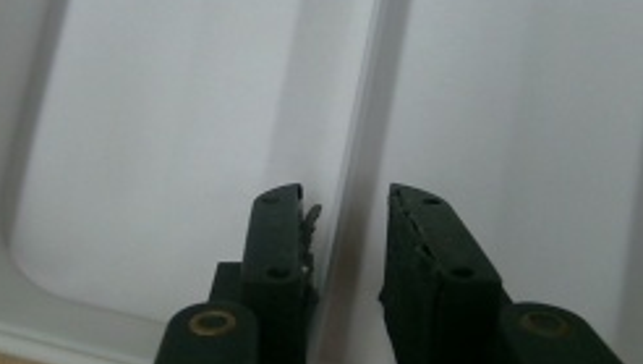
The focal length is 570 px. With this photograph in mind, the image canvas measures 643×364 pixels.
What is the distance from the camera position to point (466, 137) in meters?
0.11

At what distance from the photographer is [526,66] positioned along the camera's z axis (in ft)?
0.41

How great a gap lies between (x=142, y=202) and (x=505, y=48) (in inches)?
3.36

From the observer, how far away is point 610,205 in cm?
12.2

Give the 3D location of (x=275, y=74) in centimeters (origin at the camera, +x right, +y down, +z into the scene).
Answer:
(-1.0, -2.4, 12.7)

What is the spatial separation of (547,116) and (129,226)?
0.09m

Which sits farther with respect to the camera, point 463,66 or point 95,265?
point 463,66

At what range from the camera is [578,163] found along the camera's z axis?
12.3 cm

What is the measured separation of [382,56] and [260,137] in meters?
0.03

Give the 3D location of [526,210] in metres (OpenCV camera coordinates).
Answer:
(0.037, 0.005, 0.105)

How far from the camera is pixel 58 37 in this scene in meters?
0.13

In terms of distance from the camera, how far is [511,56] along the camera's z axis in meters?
0.13

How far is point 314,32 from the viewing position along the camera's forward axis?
12.7cm

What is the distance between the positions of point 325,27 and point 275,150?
0.097 feet

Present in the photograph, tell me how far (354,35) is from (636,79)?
6.1 cm

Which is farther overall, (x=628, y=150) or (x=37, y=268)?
(x=628, y=150)

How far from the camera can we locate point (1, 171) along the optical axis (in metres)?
0.11

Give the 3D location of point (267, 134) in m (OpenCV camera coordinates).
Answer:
(-0.012, -0.010, 0.125)

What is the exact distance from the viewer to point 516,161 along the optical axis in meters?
0.11

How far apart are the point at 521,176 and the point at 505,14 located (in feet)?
0.13

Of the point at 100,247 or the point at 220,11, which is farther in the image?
the point at 220,11
